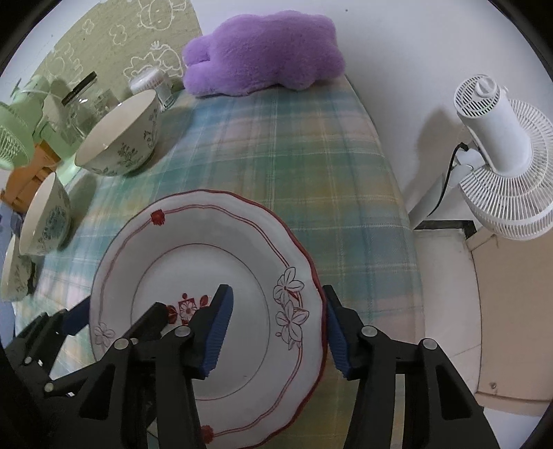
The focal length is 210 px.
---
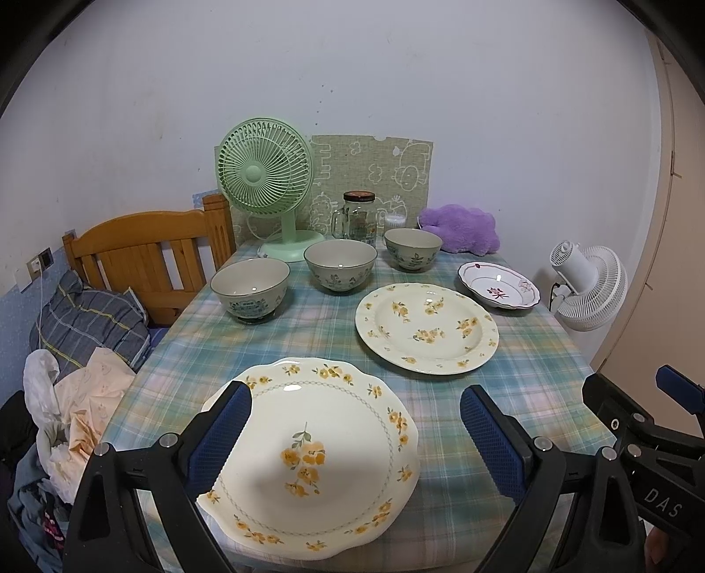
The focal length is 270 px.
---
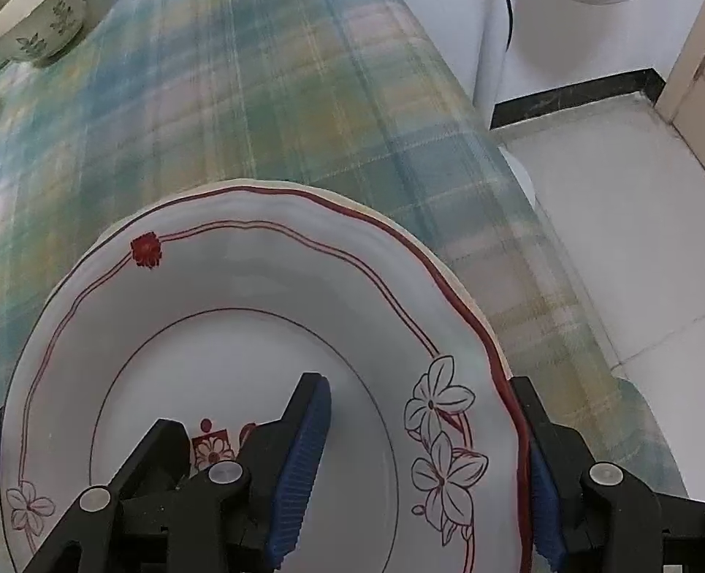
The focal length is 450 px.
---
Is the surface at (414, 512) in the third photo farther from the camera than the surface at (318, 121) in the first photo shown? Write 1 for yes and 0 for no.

0

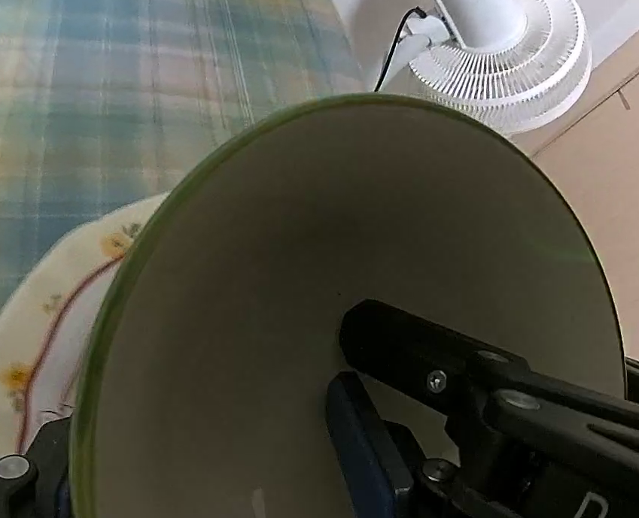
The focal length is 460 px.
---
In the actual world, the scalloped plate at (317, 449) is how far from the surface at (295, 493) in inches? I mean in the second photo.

2.1 in

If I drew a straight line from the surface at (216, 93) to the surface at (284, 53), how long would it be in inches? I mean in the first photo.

4.6 in

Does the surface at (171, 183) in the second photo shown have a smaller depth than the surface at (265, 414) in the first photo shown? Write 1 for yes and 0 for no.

0

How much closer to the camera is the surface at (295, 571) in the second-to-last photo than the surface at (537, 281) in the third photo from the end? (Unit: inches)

27.6 in

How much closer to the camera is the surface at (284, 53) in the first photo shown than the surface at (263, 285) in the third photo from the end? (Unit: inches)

9.8 in

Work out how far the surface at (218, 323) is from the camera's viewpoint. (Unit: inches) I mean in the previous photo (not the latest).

5.9 in

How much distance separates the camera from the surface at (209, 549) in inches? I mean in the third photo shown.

2.5 in

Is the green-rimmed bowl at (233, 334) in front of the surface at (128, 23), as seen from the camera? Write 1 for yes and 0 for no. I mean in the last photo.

1

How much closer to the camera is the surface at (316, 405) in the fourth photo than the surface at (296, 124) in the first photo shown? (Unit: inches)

3.4 in

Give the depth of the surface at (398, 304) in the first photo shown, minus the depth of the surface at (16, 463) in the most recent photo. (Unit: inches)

2.3 in

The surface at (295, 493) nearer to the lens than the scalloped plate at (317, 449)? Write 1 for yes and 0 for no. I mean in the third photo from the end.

1

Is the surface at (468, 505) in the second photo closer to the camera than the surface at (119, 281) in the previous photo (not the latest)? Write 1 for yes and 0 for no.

0

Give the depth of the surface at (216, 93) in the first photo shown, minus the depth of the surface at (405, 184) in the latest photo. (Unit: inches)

5.7 in

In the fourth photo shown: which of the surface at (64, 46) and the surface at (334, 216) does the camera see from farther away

The surface at (64, 46)

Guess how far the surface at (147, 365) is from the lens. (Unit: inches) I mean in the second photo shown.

12.3 in

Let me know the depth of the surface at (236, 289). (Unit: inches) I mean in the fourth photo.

3.9 in

